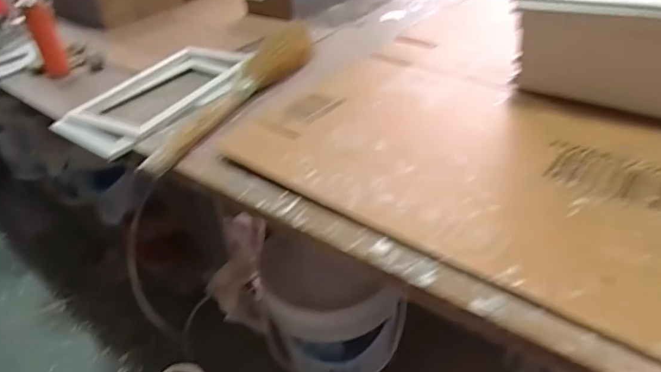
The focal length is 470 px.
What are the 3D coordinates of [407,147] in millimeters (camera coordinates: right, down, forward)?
(131, -67, 809)

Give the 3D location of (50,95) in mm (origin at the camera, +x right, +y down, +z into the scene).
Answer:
(-755, -243, 1225)

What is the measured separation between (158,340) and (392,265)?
111.0 centimetres

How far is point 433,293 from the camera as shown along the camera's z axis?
1.918ft

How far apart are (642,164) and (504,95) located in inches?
11.35

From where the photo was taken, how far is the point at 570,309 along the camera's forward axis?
0.53m

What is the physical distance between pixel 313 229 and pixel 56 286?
1413mm

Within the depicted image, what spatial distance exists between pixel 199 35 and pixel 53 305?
1.04 metres

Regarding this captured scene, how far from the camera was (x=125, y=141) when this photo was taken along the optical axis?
92.3 centimetres

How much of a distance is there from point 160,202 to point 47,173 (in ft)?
2.20

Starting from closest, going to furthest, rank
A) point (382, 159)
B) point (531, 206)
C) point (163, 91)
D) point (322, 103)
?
point (531, 206)
point (382, 159)
point (322, 103)
point (163, 91)

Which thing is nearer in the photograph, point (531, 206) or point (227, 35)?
point (531, 206)

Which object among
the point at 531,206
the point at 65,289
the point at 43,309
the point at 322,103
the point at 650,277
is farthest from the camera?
the point at 65,289

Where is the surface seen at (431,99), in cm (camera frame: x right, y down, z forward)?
(20.1, -17.2, 94.5)

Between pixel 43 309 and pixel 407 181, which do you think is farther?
pixel 43 309

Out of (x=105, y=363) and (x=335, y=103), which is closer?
(x=335, y=103)

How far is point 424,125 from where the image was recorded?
0.87 metres

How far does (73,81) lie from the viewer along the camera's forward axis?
4.183 ft

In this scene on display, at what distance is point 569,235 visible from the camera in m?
0.63

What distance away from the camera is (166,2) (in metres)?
1.71

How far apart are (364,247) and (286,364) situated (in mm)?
617

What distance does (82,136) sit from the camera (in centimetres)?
96.1

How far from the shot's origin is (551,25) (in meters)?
0.87
